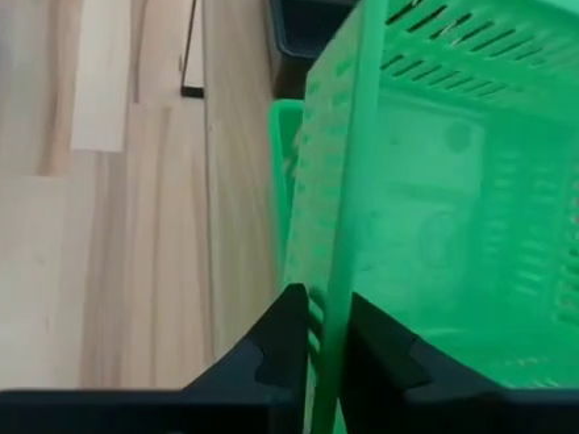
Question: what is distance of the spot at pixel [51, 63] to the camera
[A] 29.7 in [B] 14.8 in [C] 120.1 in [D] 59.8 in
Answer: B

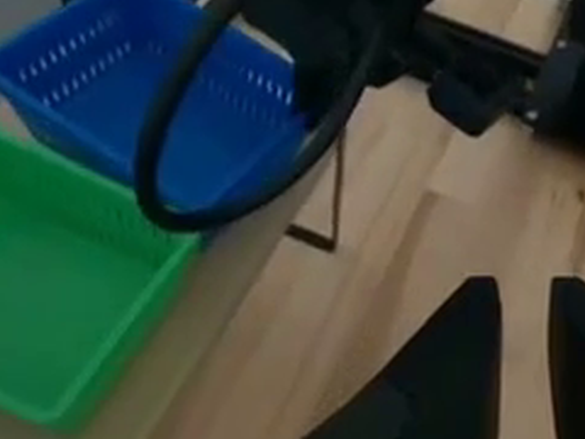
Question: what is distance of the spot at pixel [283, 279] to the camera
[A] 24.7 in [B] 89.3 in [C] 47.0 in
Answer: A

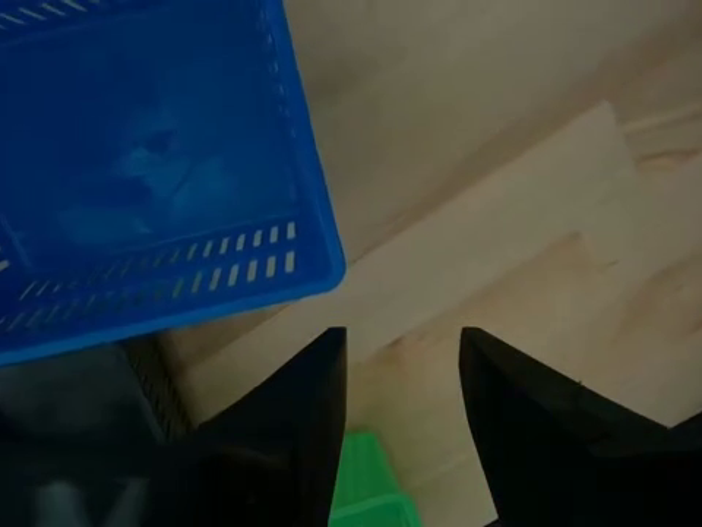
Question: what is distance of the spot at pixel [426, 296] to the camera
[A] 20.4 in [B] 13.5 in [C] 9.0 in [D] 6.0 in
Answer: C

